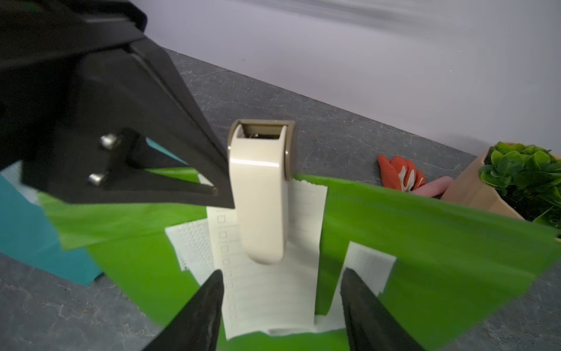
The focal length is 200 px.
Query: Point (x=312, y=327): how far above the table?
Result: Approximately 15.4 cm.
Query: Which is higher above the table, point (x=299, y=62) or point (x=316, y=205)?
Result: Point (x=316, y=205).
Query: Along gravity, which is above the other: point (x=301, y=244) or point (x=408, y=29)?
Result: Point (x=301, y=244).
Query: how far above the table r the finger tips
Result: Approximately 22.3 cm.
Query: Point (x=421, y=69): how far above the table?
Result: Approximately 13.1 cm.
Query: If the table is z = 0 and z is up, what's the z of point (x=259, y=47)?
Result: Approximately 8.9 cm.
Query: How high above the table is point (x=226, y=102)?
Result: Approximately 0.0 cm.
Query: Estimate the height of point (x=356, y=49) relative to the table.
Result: Approximately 13.5 cm.
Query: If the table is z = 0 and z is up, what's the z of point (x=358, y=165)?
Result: Approximately 0.0 cm.
